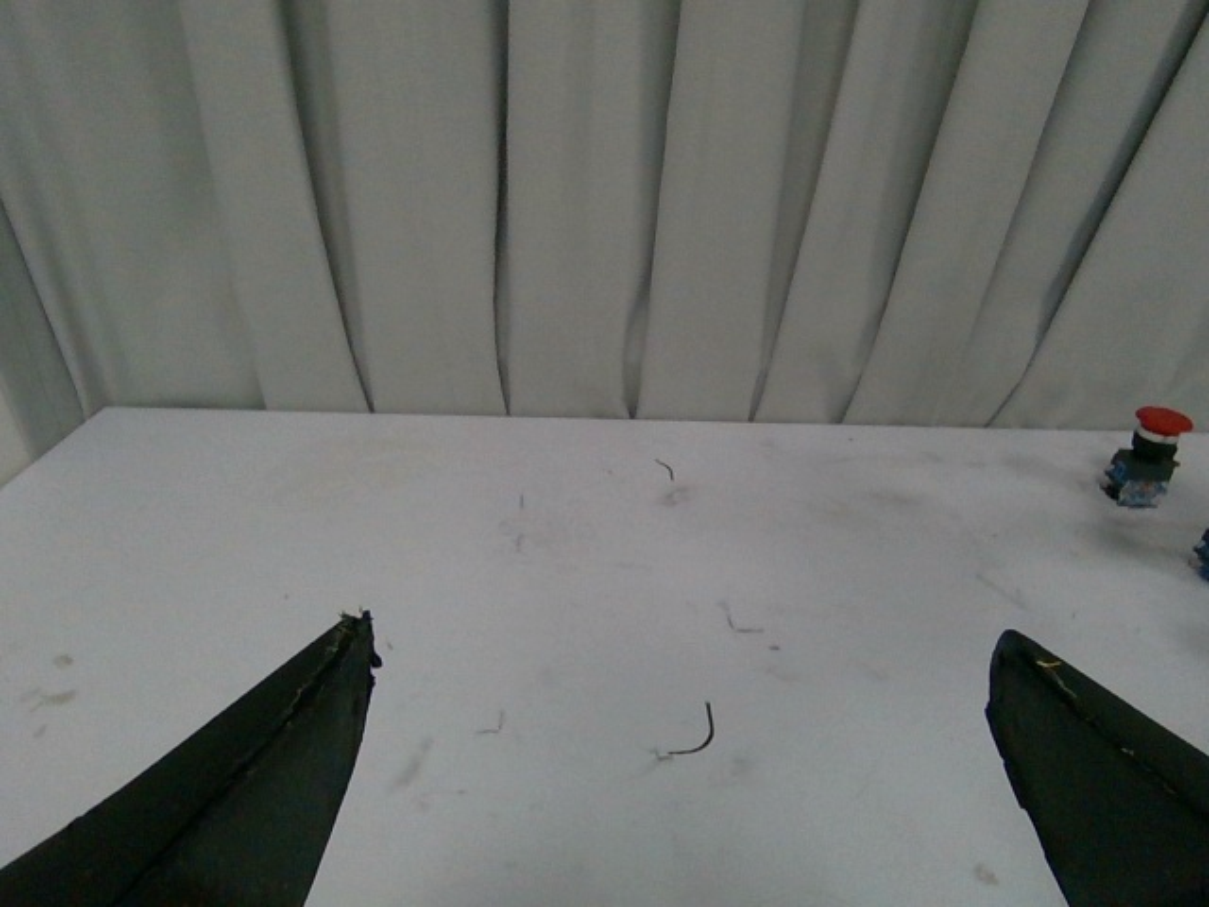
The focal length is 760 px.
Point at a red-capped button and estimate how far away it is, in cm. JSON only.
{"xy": [1160, 420], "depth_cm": 57.5}
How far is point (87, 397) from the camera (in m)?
0.661
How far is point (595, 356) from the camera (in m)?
0.652
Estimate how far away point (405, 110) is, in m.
0.527
